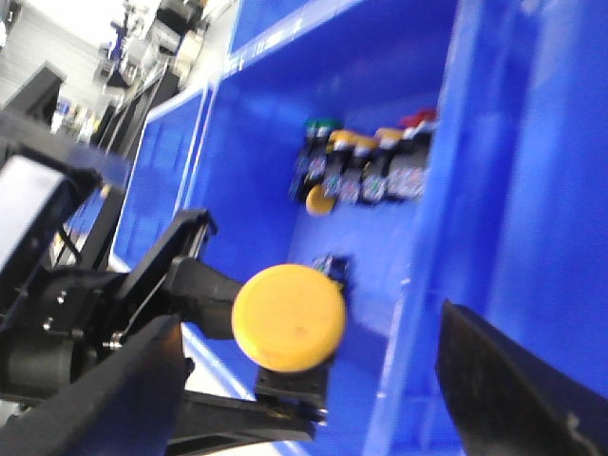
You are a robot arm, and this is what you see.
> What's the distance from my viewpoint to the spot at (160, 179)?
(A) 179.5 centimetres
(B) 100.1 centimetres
B
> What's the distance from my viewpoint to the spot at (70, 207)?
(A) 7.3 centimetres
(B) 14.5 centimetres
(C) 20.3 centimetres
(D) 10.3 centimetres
C
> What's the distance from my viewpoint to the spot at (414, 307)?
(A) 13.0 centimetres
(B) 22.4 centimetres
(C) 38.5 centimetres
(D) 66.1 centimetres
B
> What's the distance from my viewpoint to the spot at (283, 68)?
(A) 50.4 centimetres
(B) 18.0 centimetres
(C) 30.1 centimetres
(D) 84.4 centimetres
A
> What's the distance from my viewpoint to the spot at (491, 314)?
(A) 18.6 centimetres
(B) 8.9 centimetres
A
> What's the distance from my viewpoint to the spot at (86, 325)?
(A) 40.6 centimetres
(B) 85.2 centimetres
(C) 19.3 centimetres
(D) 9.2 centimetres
C
